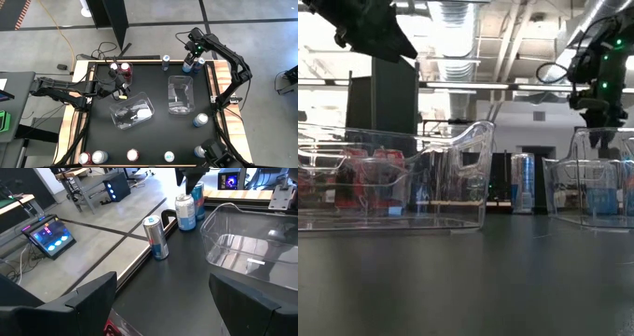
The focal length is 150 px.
The gap from the gripper tips to the slim dark blue can at (156, 238) is around 33.4 centimeters.
